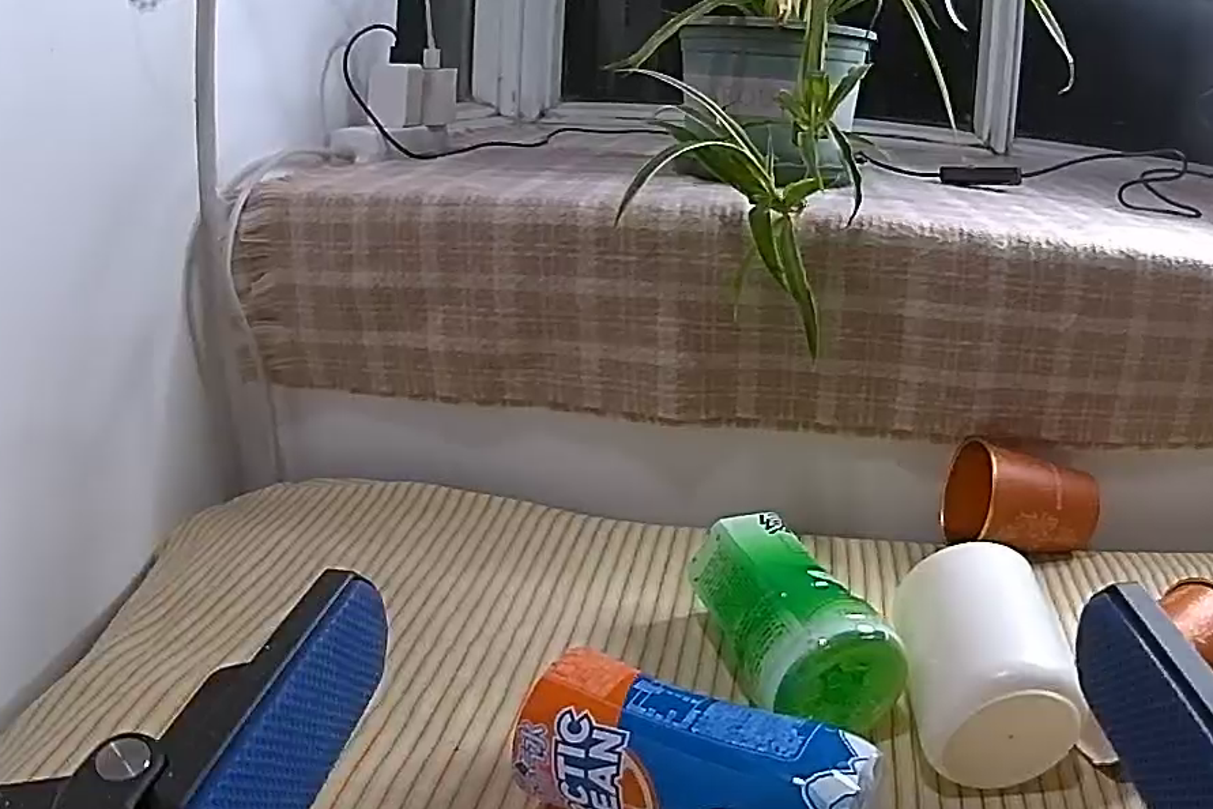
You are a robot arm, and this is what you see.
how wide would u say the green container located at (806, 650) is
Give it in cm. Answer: approx. 6 cm
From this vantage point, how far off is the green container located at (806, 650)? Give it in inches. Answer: approx. 13 in
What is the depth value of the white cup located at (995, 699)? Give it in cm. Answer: approx. 29 cm
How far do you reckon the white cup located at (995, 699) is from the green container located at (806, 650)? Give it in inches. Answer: approx. 3 in
